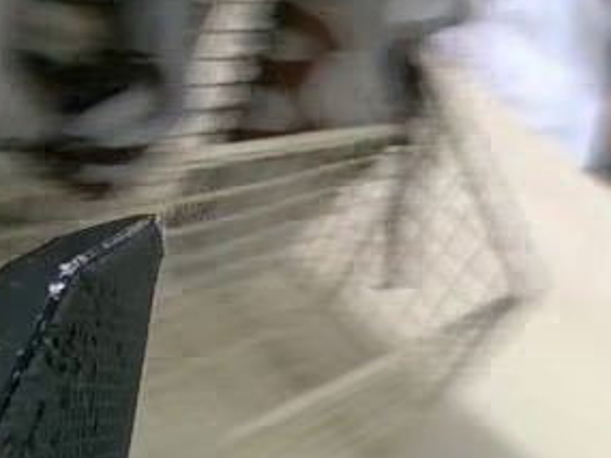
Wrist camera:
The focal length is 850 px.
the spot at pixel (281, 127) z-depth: 12 inches.
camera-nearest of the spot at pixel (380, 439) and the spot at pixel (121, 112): The spot at pixel (121, 112).
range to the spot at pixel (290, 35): 12 inches.
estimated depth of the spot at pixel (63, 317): 3 inches.
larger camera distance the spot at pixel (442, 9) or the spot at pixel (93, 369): The spot at pixel (442, 9).
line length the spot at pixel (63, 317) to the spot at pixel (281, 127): 9 inches.
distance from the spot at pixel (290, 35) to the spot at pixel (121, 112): 4 inches.
